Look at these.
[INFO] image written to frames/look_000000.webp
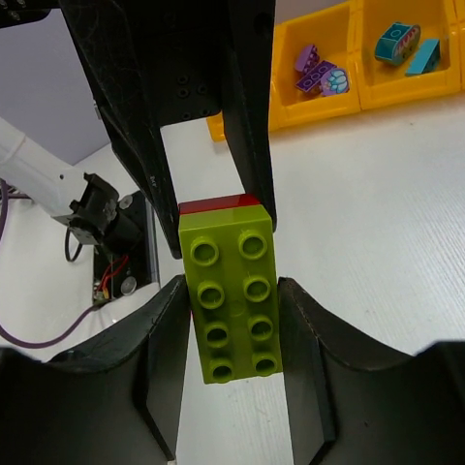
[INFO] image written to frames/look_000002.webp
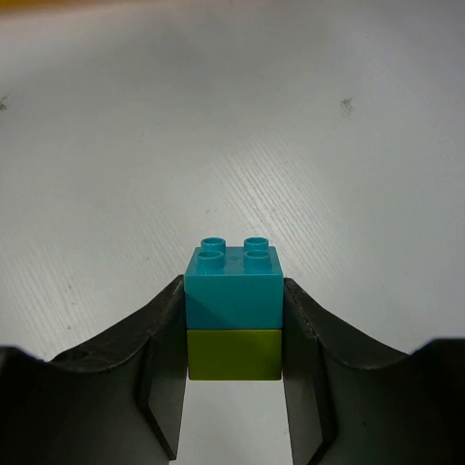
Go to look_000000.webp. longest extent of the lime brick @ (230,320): 7.0 cm
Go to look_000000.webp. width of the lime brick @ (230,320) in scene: 3.1 cm
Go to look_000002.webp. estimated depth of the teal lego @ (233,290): 12.2 cm
